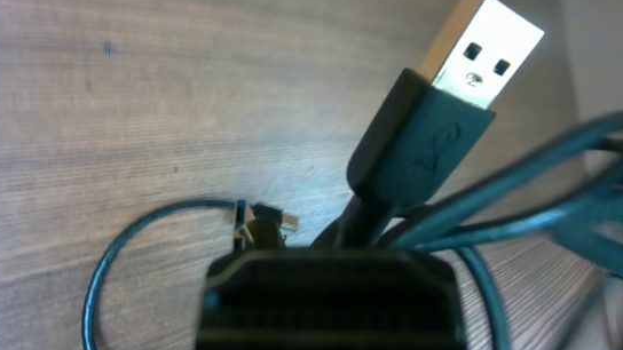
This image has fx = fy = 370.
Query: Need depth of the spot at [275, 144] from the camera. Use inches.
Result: 10.9 in.
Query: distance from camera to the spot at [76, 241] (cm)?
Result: Estimated at 19.5 cm.
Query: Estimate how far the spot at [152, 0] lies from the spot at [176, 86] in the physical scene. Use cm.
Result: It's about 5.5 cm.
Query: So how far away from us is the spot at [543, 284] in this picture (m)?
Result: The depth is 0.550 m.
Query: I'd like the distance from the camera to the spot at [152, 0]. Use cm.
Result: Its depth is about 22.9 cm.
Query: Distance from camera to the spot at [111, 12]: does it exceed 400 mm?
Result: no
